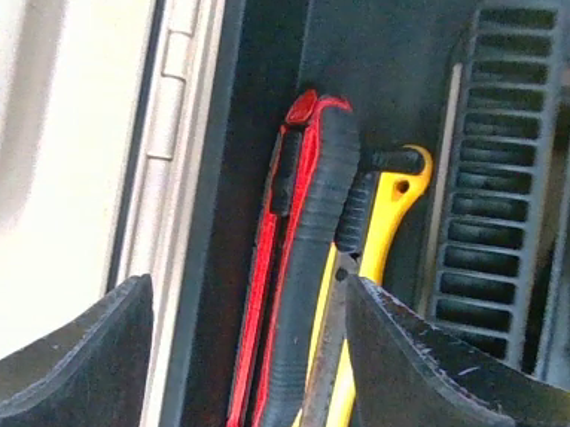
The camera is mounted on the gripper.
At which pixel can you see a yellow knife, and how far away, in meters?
319,387, 0.220 metres
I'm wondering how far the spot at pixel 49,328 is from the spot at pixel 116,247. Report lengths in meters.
0.039
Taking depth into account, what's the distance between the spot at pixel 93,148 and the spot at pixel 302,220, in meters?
0.083
